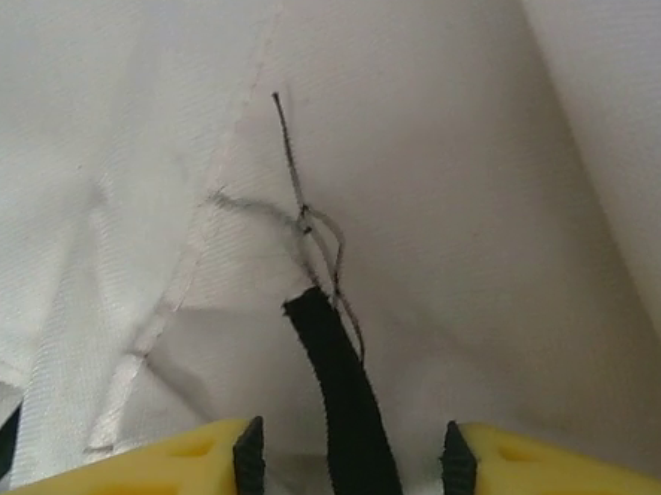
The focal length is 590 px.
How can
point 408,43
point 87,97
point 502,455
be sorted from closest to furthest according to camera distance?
point 502,455 < point 408,43 < point 87,97

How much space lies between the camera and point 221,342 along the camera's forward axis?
110 mm

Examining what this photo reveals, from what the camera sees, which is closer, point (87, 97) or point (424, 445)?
point (424, 445)

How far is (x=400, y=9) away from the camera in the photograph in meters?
0.098

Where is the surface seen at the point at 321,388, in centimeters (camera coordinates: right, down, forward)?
(-0.1, 2.5, 10.3)

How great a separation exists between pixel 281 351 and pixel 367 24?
60mm

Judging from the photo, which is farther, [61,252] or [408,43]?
[61,252]

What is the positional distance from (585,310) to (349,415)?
43mm

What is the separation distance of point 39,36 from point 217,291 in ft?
0.224

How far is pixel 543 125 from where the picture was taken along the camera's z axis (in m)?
0.094

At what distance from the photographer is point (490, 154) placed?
0.318ft

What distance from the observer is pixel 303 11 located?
0.101 meters

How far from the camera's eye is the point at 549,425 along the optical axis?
97mm

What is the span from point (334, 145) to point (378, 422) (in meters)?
0.048

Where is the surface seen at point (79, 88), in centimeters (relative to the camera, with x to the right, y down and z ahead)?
(-5.3, -3.4, 12.5)

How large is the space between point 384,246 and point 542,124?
0.109ft

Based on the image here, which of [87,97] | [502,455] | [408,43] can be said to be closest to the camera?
[502,455]

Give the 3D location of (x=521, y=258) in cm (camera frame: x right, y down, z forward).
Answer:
(3.2, 0.2, 9.7)

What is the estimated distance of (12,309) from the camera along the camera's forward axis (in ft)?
0.444

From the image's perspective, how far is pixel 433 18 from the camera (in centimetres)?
9.7

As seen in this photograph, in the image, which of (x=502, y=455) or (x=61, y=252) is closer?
(x=502, y=455)

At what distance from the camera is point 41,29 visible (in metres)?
0.124
